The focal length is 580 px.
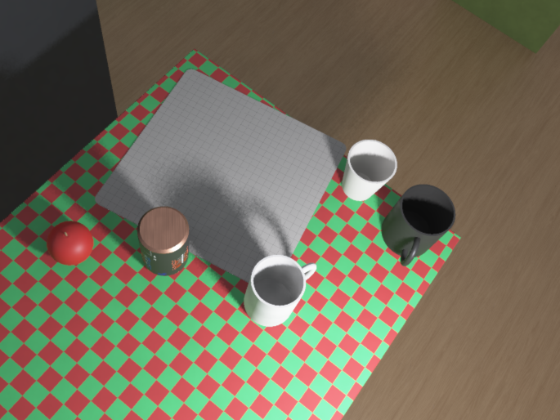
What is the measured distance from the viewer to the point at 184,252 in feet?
2.846

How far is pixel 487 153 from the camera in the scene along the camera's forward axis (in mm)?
2080

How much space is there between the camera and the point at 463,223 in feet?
6.380

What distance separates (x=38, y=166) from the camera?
1440 millimetres

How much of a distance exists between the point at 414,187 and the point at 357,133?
1.120 metres

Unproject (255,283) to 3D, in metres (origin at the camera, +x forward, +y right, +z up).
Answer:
(0.929, -0.039, -0.117)

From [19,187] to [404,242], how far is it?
0.979 m

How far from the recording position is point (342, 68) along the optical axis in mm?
2145

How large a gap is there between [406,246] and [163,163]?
0.432 meters

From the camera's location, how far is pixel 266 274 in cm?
90.9

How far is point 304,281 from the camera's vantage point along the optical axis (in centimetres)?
83.1

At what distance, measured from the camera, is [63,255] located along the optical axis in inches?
33.65

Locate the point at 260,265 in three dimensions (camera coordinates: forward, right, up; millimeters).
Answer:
(843, -28, -80)

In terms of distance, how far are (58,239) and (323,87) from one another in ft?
4.644

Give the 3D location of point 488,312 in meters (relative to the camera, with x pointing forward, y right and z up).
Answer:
(1.824, 0.649, -0.319)

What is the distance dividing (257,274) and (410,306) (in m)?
0.266

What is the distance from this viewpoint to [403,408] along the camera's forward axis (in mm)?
1660

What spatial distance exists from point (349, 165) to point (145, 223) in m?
0.339
